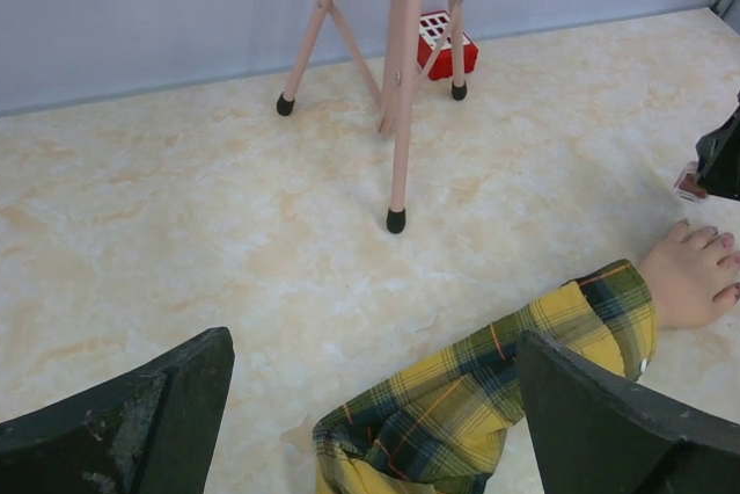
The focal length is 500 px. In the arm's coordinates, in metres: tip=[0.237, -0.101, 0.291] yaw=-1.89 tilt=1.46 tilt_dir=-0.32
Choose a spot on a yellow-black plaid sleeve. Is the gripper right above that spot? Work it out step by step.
Yellow-black plaid sleeve: at (408, 443)
Going straight down, the gripper lands at: (354, 481)
Gap right in the picture ≈ 0.040 m
Gap up in the picture ≈ 0.038 m
Picture right, in the arm's axes = (cos(yaw), sin(yaw)) = (cos(-1.89), sin(-1.89)) = (-0.314, -0.949)
Picture up, in the arm's axes = (-sin(yaw), cos(yaw)) = (0.949, -0.314)
Move = gap right × picture right + gap up × picture up = 0.040 × (-0.314, -0.949) + 0.038 × (0.949, -0.314) = (0.024, -0.050) m
Target = tip + move = (0.237, -0.101) + (0.024, -0.050) = (0.261, -0.151) m
Length of the move = √(0.024² + (-0.050)²) = 0.055 m
Lined up (within 0.02 m)? 0.055 ≥ 0.02, so no
